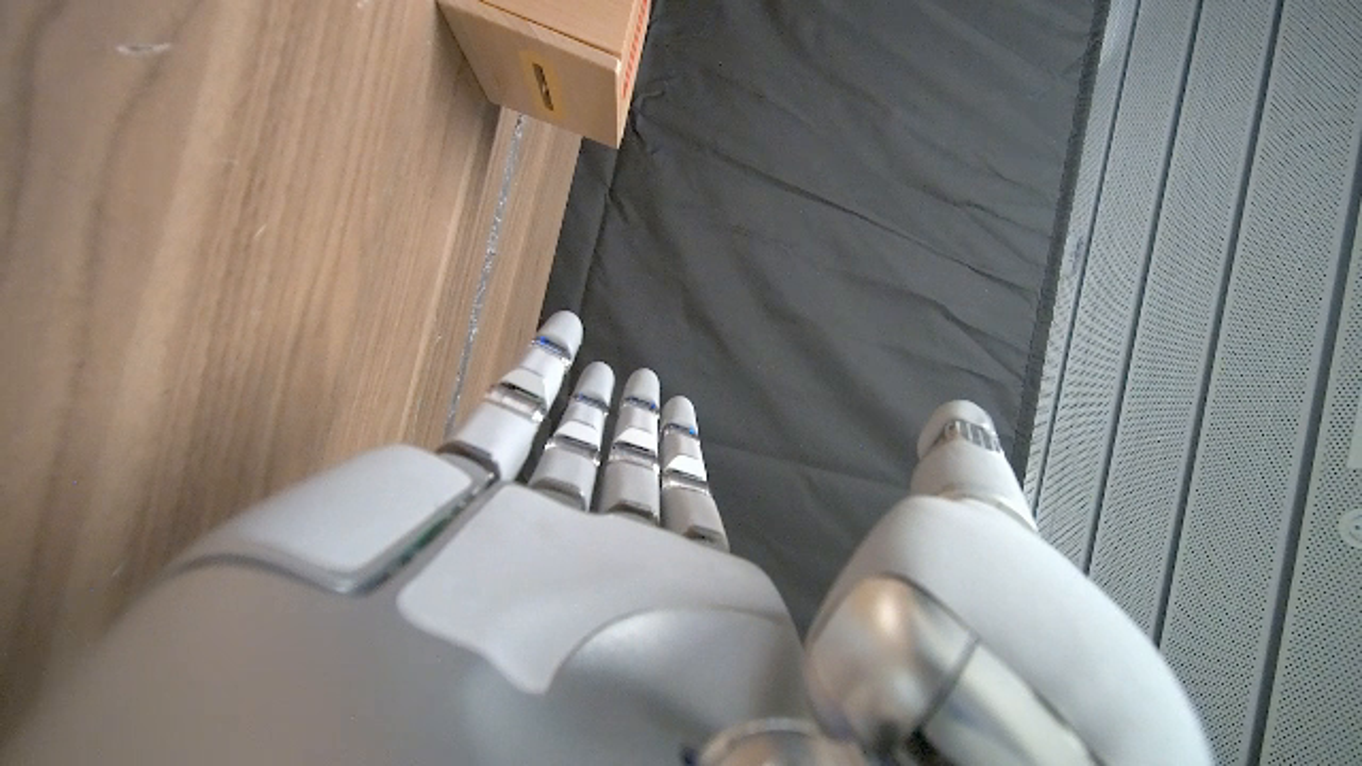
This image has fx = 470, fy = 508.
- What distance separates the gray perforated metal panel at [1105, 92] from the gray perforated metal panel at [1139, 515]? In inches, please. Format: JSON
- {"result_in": 52.2}
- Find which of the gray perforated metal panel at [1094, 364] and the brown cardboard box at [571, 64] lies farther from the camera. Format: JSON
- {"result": "gray perforated metal panel"}
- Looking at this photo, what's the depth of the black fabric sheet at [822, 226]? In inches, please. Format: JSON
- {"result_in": 29.4}
